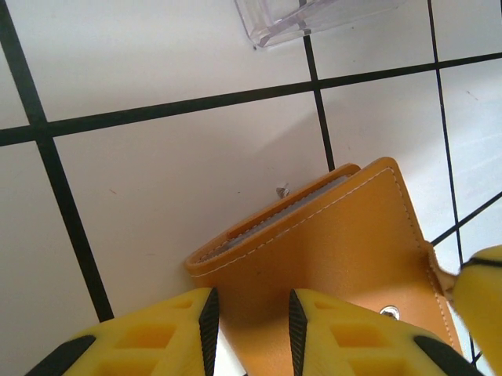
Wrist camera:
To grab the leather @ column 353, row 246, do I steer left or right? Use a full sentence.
Aligning the TCP with the leather @ column 353, row 246 requires a shift to the right.
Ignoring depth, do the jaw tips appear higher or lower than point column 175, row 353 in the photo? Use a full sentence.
The jaw tips are higher in the photo.
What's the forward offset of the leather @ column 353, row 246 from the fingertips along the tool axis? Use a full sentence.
Looking down the gripper's axis, the fingertips are behind the leather @ column 353, row 246 by 0.014 meters.
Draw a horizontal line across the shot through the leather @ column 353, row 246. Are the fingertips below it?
Yes.
